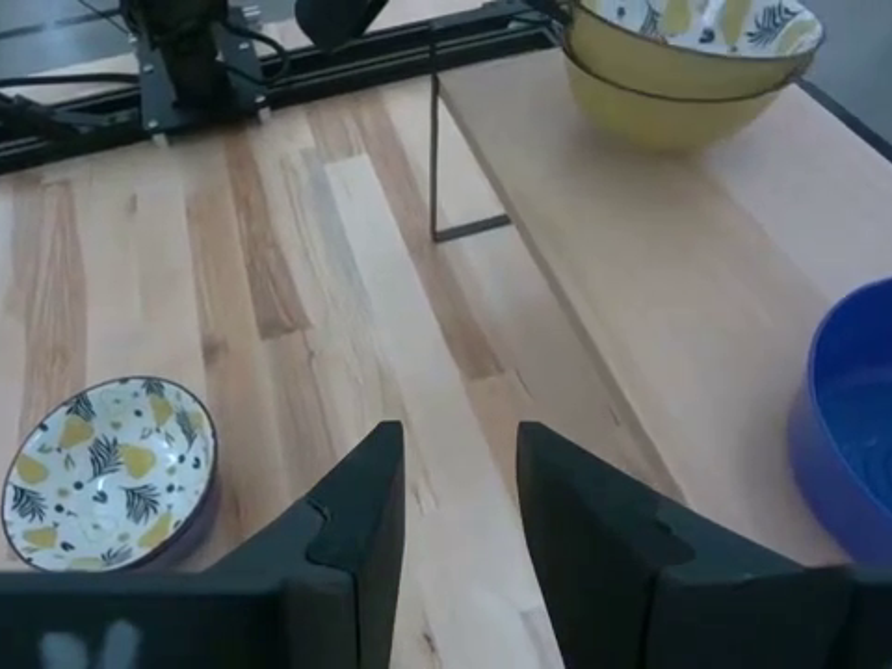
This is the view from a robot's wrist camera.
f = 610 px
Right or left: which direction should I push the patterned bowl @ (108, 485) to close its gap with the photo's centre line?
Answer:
Right.
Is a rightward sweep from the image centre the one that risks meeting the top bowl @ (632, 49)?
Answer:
Yes.
